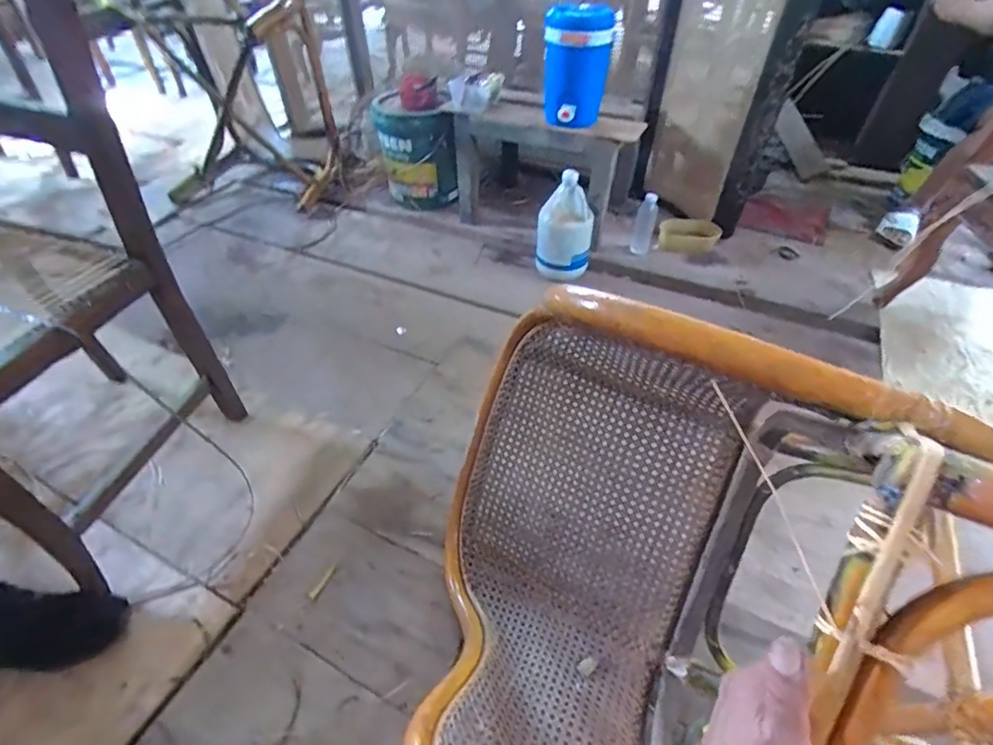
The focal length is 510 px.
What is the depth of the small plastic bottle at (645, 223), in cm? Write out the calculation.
Edges: (652, 193), (637, 255)
Physical size ≈ 19.7 cm
Apparent size = sqrt((652 - 637)^2 + (255 - 193)^2) = 64 px
Depth = focal length * physical size / apparent size = 510 * 19.7 / 64 = 157.0 cm
